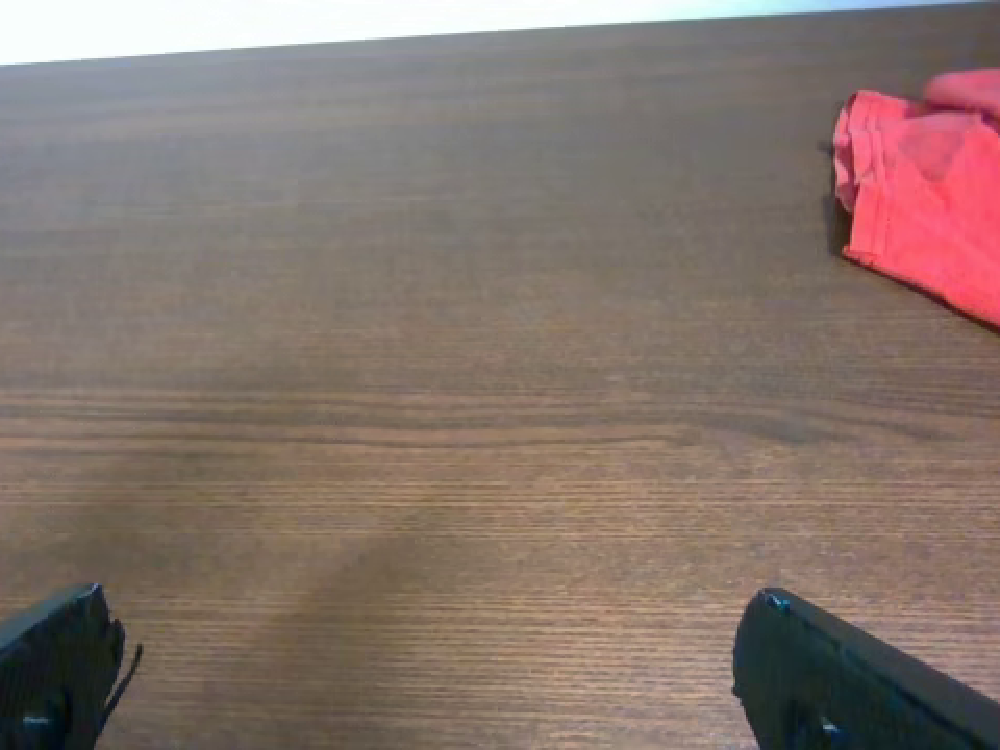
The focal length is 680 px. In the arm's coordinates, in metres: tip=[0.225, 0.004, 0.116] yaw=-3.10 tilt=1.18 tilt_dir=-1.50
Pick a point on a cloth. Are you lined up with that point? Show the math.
Cloth: at (965, 165)
Going straight down, the gripper lands: below the image
Error right in the image ≈ 0.265 m
Error up in the image ≈ 0.269 m
Image right, in the arm's axes = (cos(yaw), sin(yaw)) = (cos(-3.10), sin(-3.10)) = (-0.999, -0.042)
Image up, in the arm's axes = (-sin(yaw), cos(yaw)) = (0.042, -0.999)
Move = error right · image right + error up · image up = 0.265 · (-0.999, -0.042) + 0.269 · (0.042, -0.999) = (-0.253, -0.280) m
Target = tip + move = (0.225, 0.004) + (-0.253, -0.280) = (-0.028, -0.276) m
Length of the move = √((-0.253)² + (-0.280)²) = 0.377 m
Lined up (within 0.02 m)? 0.377 ≥ 0.02, so no
